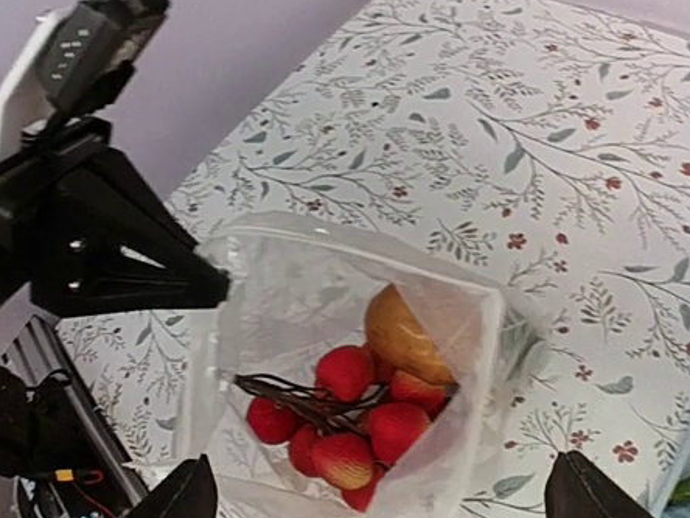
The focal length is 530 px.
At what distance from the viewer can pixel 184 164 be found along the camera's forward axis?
68.5cm

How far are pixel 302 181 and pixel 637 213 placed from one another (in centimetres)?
34.0

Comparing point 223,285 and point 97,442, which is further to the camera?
point 97,442

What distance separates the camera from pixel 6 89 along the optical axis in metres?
0.162

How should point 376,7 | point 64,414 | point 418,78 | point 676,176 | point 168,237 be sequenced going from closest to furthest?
point 168,237
point 676,176
point 64,414
point 418,78
point 376,7

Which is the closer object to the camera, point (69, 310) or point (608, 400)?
point (69, 310)

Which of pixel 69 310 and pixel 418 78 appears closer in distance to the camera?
pixel 69 310

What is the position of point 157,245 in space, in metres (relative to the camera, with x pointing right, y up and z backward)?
(-0.074, 0.005, -0.201)

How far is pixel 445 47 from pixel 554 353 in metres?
0.396

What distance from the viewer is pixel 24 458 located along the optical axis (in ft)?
1.286

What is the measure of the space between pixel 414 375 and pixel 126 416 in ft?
1.050

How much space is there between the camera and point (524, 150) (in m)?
0.479

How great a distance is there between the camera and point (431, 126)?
0.537 meters

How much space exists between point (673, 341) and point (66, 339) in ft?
2.070

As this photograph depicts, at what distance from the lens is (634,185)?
0.416 m

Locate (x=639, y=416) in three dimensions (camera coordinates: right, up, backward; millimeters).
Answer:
(208, -117, -328)

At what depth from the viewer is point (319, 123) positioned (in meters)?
0.604

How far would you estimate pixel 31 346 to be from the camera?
598mm

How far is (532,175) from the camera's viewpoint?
0.462 meters

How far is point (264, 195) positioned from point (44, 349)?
342mm

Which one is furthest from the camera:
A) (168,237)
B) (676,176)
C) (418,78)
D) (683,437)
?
(418,78)

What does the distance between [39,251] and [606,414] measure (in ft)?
1.190

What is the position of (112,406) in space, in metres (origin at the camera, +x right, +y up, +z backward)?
(-0.241, -0.156, -0.503)
